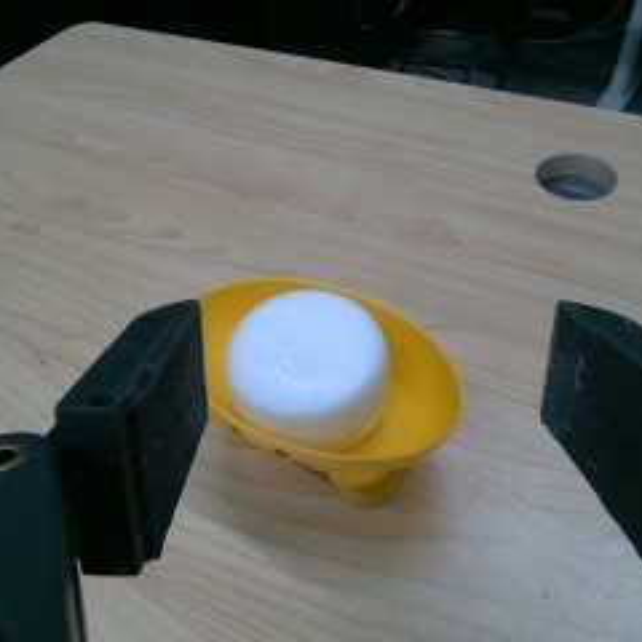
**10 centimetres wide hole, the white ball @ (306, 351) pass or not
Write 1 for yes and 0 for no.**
1

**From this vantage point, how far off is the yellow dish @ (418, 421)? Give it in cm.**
about 22.7 centimetres

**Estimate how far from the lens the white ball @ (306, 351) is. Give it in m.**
about 0.224 metres

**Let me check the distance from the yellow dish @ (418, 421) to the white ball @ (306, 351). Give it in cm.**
about 5.2 centimetres

